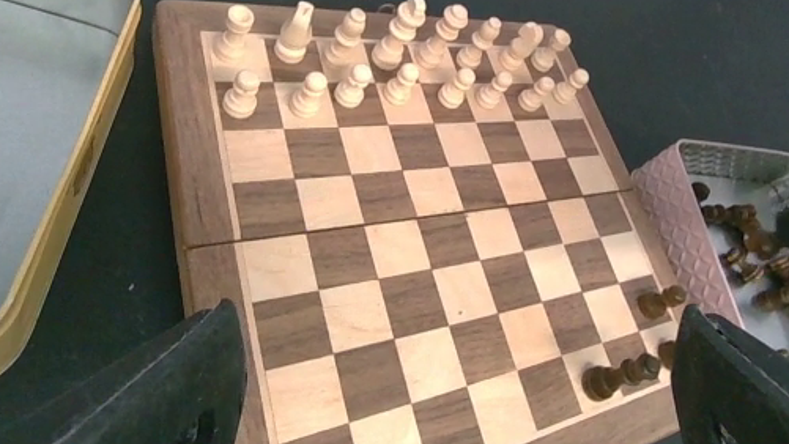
I need the approach-axis distance from the fingertips to the dark square @ [446, 418]. Tell me briefly.
Answer: 12.7 centimeters ahead.
tool tip to the board @ [429, 265], distance please
Tell me briefly.
Answer: 22.9 centimeters in a straight line.
To line the hand up with the dark square @ [446, 418], how far left or right, and how far up or down? Tell me briefly.
Answer: Shift 0.8 centimeters left and 17.1 centimeters down.
